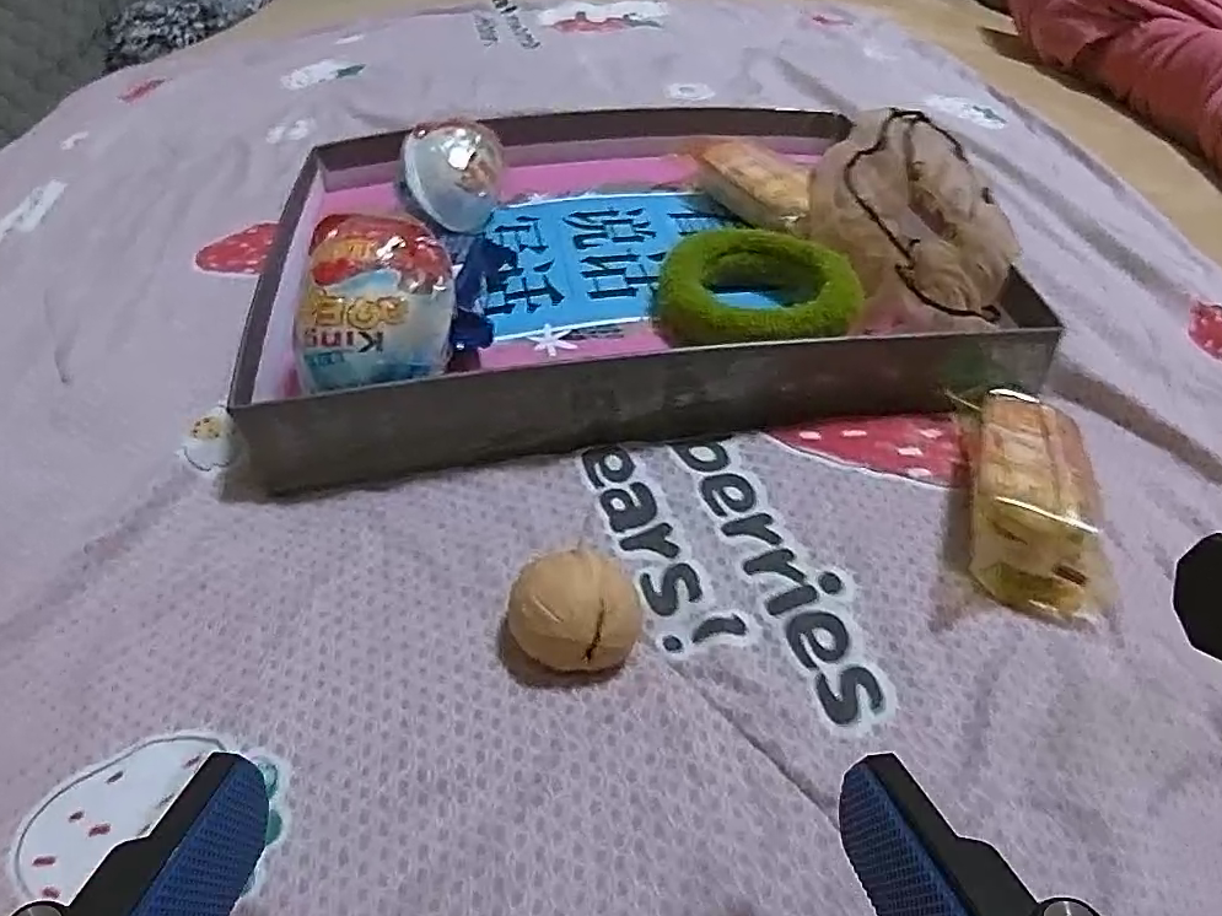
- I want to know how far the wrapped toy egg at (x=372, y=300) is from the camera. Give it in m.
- 0.217 meters.
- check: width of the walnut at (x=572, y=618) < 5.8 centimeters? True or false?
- True.
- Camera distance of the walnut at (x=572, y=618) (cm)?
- 17.9 centimeters.
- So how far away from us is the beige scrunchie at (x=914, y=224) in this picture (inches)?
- 10.5 inches.
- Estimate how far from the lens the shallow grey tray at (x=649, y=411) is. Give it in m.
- 0.243 meters.
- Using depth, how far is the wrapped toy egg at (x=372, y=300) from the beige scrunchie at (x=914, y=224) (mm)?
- 216 millimeters.
